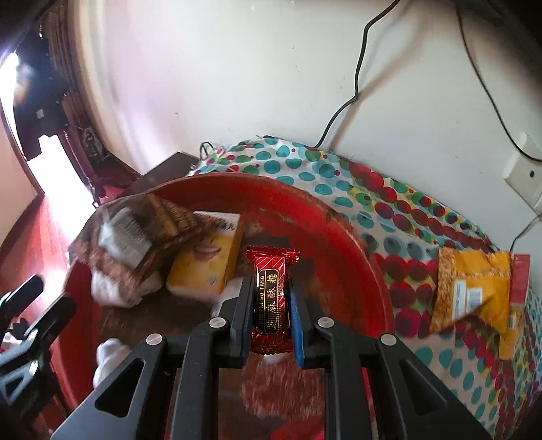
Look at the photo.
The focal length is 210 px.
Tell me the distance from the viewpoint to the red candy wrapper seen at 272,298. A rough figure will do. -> The camera is 4 in from the red candy wrapper seen at 272,298.
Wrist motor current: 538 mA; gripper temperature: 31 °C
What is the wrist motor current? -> 538 mA
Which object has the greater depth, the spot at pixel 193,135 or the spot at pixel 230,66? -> The spot at pixel 193,135 lies farther out.
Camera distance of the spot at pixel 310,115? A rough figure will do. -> Approximately 12 in.
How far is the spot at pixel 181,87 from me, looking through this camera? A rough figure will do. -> I'd estimate 16 in.
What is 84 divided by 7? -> 12
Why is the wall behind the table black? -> The wall isn't black; it is white.
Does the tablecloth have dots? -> Yes, it does.
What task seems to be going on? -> Moving a wrapped snack into or out of a bowl.
